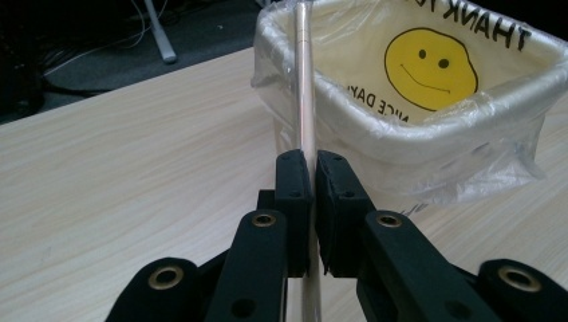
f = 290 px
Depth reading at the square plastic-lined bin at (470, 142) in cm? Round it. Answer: 15
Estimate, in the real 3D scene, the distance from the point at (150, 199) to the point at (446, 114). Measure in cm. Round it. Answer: 26
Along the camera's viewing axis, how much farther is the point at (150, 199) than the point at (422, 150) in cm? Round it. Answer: 15
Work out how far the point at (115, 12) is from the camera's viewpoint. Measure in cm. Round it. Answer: 155
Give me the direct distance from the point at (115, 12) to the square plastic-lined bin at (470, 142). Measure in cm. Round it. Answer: 190
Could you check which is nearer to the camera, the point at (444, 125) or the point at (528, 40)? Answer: point at (444, 125)
